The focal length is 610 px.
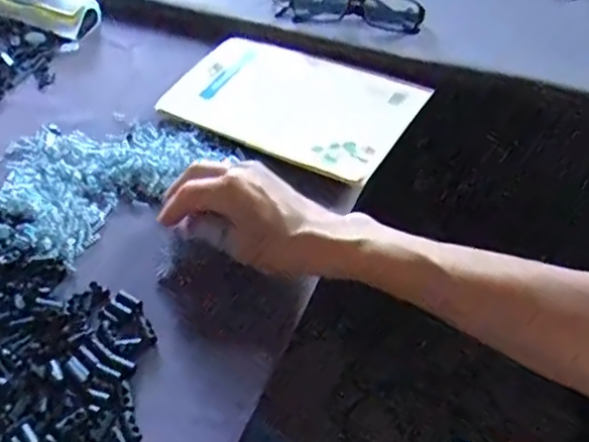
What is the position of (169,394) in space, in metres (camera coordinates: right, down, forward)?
(-0.076, 0.105, 0.364)

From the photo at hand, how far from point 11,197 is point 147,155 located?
4.44 inches

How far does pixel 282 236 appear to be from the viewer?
0.389 m

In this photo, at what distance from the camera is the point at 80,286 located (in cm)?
42.3

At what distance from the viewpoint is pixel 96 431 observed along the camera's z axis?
1.149 ft

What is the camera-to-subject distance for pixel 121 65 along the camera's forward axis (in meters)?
0.618

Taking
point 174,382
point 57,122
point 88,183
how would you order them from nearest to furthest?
point 174,382, point 88,183, point 57,122

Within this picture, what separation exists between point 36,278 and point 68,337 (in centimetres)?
5.8

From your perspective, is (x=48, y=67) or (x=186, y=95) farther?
(x=48, y=67)

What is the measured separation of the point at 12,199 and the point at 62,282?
9.6 cm

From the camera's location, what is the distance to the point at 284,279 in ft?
1.309

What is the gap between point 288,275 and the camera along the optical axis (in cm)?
39.7

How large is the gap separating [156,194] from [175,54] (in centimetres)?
20.8

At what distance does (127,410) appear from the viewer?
359 mm

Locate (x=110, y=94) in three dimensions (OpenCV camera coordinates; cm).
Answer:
(-17.6, -12.1, 57.6)

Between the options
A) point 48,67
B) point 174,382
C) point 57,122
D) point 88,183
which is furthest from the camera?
point 48,67

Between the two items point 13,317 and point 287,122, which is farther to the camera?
point 287,122

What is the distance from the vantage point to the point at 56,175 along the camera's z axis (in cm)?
49.0

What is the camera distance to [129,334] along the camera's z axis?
0.394 meters

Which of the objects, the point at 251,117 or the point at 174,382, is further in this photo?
the point at 251,117

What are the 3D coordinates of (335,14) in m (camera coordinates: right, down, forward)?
(0.041, -0.208, 0.619)

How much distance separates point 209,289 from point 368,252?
0.115 metres

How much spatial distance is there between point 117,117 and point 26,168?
91 mm
